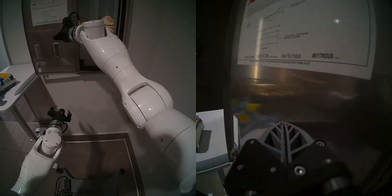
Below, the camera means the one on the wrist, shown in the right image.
Q: What's the range from the camera to the surface at (317, 147)? Answer in a sentence.
A: Seen from the camera, the surface at (317, 147) lies at a depth of 2.8 inches.
Q: what is distance between the surface at (317, 147) and the surface at (221, 87)
Answer in a sentence.
A: The segment joining the surface at (317, 147) and the surface at (221, 87) has a length of 64.7 inches.
Q: Depth reading at the surface at (220, 28)? Answer in a sentence.
A: The camera's distance to the surface at (220, 28) comes out to 39.7 inches.
